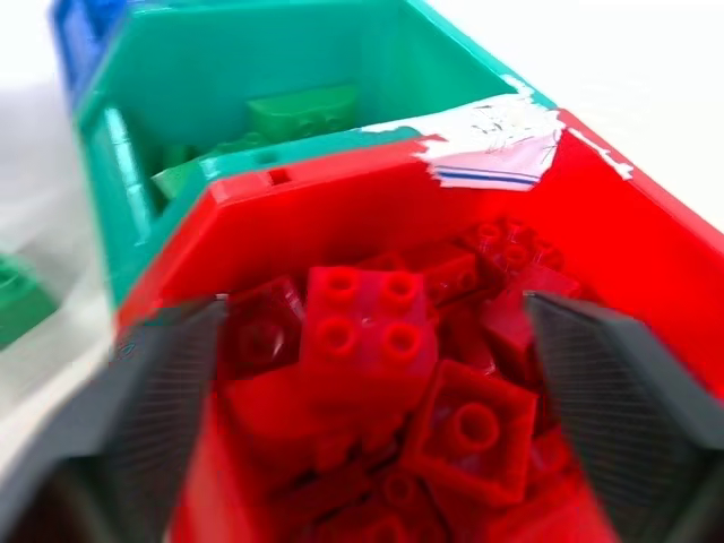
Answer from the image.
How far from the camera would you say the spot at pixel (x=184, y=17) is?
The distance from the camera to the spot at pixel (x=184, y=17) is 17.7 centimeters.
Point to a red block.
(x=369, y=322)
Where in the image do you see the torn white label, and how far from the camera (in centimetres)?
(x=491, y=143), 14.5 centimeters
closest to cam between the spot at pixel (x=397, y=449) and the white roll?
I don't see a white roll.
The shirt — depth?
No shirt in view, so I can't say.
